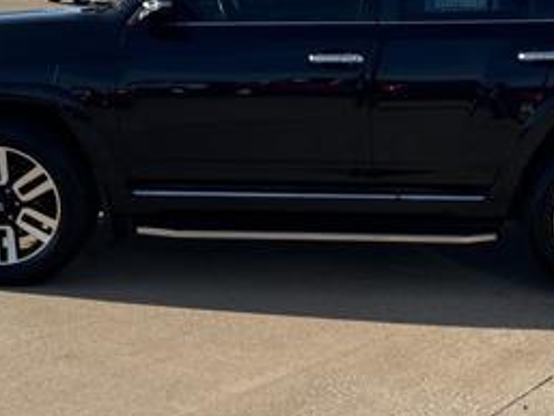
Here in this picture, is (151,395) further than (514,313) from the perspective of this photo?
No

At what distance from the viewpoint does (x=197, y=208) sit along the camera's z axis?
4.84 metres

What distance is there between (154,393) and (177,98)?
1.53 metres

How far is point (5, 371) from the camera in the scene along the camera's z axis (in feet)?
13.4

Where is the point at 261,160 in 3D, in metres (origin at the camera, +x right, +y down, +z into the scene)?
(-0.07, -0.23, 4.75)

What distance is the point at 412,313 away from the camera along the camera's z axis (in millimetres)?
4628

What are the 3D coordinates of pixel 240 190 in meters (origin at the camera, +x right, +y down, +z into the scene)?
(-0.17, -0.09, 4.82)

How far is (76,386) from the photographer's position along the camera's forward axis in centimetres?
392

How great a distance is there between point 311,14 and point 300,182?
0.82m

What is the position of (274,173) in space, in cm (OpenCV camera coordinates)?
(-1, -17, 477)

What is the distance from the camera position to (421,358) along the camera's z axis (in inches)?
161

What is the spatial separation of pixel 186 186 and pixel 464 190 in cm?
136

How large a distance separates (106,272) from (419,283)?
1660mm

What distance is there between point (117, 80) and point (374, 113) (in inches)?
49.0

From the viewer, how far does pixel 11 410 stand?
147 inches

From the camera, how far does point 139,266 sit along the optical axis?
17.8 ft

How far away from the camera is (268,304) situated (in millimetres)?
4788

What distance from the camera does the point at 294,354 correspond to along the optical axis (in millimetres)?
4174

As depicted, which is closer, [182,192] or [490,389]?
[490,389]

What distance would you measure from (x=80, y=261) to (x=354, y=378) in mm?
2165
